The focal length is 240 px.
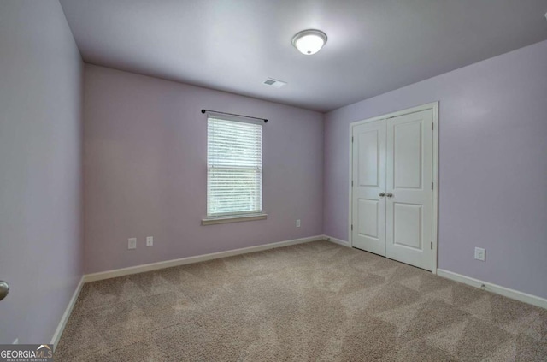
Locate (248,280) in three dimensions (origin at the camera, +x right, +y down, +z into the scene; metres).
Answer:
(-0.30, 1.18, 2.86)

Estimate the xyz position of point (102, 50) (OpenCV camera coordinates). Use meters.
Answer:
(-1.78, -1.35, 2.50)

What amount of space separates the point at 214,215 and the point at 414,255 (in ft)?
9.47

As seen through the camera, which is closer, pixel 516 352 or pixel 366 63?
pixel 516 352

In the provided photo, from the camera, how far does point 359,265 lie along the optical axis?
3.36 metres

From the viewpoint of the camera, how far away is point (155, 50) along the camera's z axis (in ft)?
8.18

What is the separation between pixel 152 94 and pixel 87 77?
67cm

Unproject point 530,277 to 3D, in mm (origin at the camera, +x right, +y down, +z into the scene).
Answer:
(2511, 944, 2352)

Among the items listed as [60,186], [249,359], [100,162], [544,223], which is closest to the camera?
[249,359]

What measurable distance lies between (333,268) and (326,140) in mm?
2515

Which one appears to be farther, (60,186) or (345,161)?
(345,161)

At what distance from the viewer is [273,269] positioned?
321 cm

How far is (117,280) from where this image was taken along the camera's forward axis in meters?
2.80

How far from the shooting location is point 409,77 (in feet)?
10.3

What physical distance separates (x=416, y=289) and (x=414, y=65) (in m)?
2.54

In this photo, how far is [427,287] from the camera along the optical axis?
8.81ft

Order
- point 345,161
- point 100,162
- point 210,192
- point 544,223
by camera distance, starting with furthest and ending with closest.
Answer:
1. point 345,161
2. point 210,192
3. point 100,162
4. point 544,223

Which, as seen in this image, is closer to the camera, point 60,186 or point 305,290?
point 60,186

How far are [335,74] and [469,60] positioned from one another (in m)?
1.44

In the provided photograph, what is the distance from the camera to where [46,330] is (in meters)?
1.56

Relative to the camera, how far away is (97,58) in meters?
2.65

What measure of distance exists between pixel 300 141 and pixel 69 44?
3.35m

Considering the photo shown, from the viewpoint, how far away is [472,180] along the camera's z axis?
9.05ft
